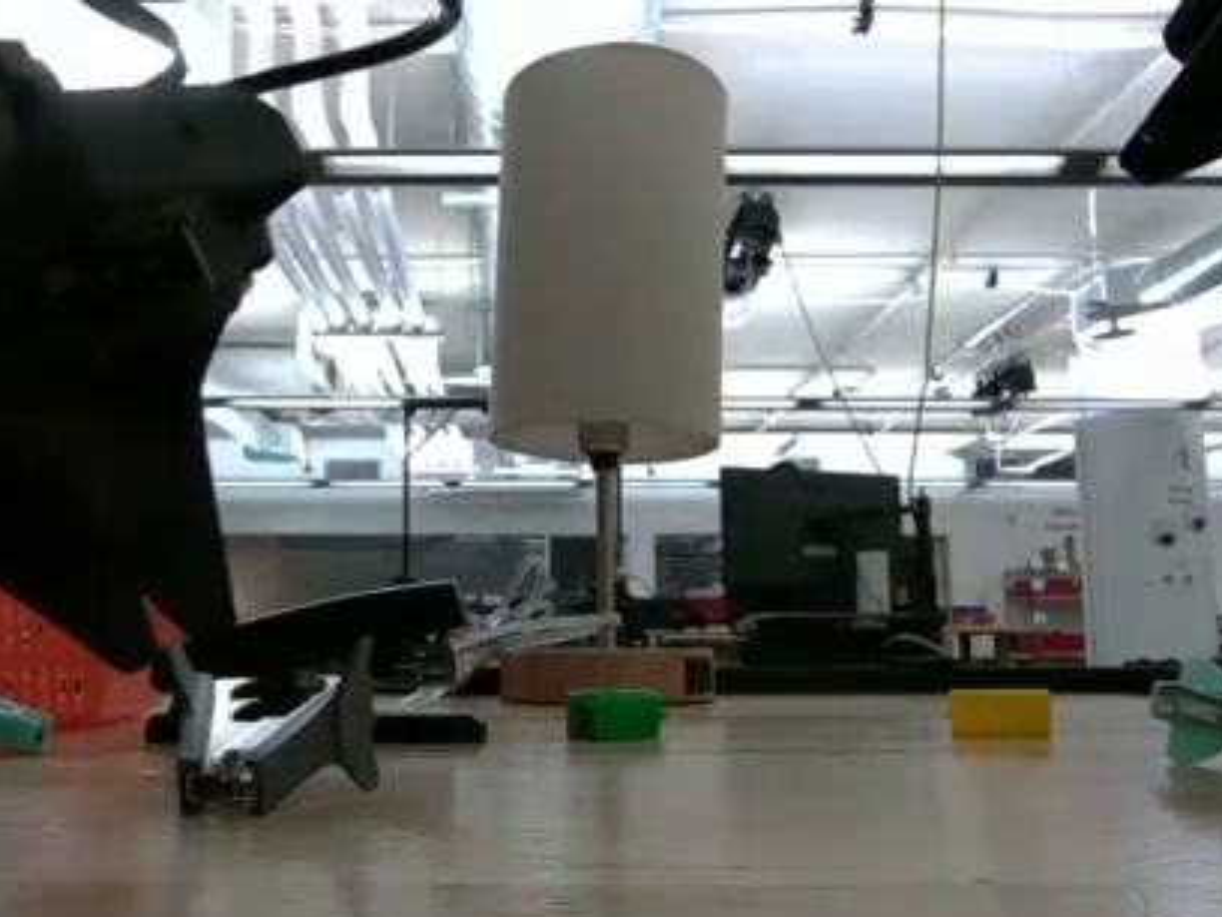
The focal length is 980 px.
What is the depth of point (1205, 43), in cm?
20.7
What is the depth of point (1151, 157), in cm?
22.8
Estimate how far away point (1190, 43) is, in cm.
29.9
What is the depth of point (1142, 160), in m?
0.23
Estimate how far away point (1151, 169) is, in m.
0.23
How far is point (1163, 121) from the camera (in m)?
0.21
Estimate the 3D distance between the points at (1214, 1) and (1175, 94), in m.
0.12
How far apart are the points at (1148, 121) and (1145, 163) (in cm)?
1.7
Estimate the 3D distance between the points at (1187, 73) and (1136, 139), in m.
0.02
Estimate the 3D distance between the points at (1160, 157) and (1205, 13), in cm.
11.4
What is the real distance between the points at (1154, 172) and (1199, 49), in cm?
2.8
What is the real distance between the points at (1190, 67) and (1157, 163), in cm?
2.4
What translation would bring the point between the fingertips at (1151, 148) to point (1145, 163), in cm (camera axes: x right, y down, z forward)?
0.3, 0.1, 0.6
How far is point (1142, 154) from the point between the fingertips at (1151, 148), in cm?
0.7
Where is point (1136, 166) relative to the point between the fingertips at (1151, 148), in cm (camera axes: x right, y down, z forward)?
0.1, 0.1, 0.7
